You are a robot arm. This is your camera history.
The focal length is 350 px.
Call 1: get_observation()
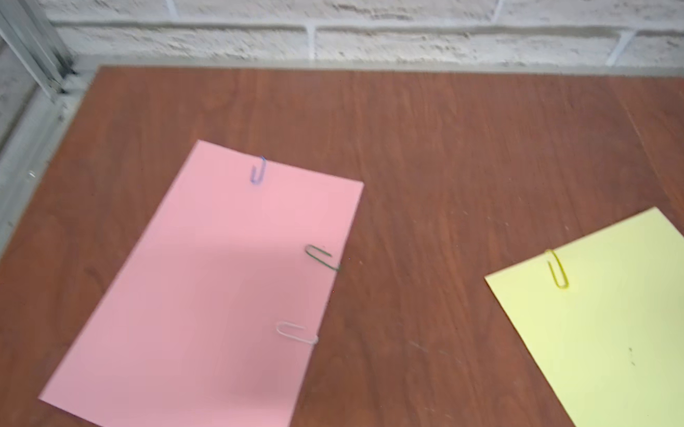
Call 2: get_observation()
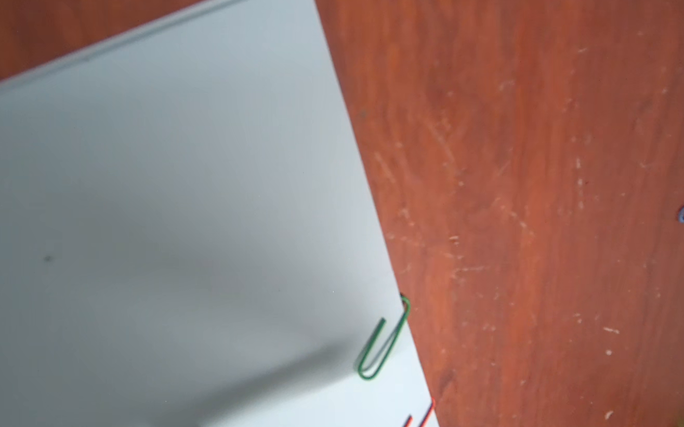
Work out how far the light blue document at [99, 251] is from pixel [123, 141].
~21 millimetres
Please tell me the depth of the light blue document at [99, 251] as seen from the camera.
~67 millimetres
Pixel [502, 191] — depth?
~123 millimetres
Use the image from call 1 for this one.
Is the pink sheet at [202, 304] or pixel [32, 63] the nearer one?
the pink sheet at [202, 304]
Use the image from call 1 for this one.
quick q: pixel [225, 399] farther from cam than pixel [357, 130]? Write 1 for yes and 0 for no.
0
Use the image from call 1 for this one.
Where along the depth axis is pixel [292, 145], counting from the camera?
~325 millimetres
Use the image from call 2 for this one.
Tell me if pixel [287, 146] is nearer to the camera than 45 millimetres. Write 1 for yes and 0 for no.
0
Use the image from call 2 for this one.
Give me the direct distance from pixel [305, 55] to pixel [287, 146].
~19 millimetres
